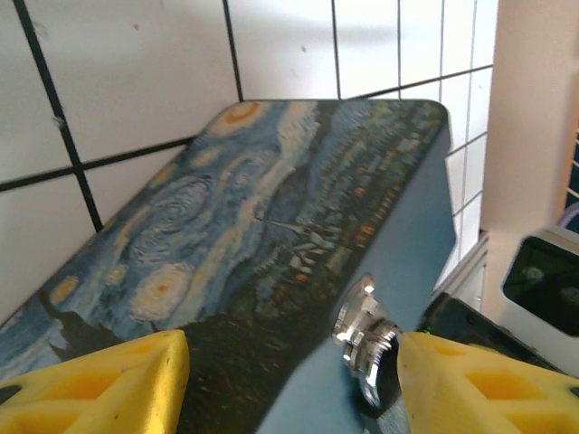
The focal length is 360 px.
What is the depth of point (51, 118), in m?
0.15
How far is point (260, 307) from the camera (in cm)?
10.2
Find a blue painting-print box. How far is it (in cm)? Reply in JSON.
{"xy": [296, 198], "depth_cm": 12.9}
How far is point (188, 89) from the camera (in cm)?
19.2
